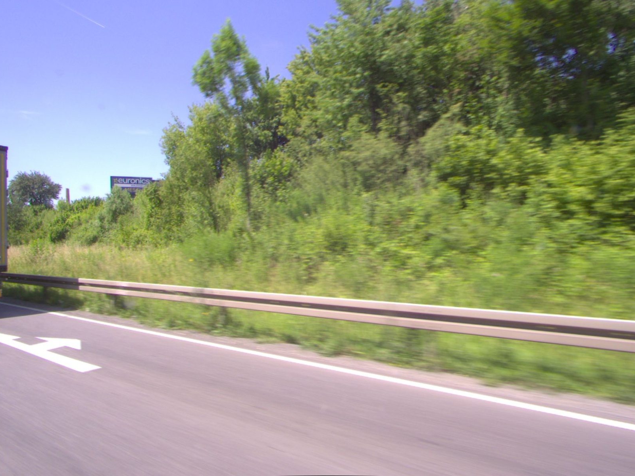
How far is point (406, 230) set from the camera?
39.4 ft

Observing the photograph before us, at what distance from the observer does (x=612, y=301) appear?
23.0 feet

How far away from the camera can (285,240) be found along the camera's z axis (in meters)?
14.0

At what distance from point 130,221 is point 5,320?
107ft

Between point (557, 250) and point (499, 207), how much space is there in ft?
10.7

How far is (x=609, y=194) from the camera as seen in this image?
9.44 m

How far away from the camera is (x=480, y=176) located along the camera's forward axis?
13.1 m

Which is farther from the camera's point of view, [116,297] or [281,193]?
[281,193]

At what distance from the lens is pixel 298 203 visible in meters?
19.5

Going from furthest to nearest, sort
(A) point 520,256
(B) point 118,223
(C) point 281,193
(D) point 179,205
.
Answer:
(B) point 118,223
(D) point 179,205
(C) point 281,193
(A) point 520,256

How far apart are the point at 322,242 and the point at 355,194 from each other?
5729 mm

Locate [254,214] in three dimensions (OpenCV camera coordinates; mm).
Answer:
(-2647, -943, 16377)

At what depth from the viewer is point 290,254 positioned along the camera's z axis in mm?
11874

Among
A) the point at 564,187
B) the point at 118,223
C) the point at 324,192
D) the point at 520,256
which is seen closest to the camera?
the point at 520,256

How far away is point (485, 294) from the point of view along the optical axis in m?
7.42

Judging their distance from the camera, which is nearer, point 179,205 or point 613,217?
point 613,217

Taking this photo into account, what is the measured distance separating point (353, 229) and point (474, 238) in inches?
150

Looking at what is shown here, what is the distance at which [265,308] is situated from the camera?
6553 millimetres

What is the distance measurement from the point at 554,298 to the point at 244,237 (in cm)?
1160

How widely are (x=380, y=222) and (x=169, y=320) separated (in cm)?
668

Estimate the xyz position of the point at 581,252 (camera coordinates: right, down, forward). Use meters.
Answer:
(6.62, 0.36, 9.64)

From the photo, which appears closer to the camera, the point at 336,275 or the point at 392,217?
the point at 336,275

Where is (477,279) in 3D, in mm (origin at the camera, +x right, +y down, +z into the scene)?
(3244, 813, 7814)
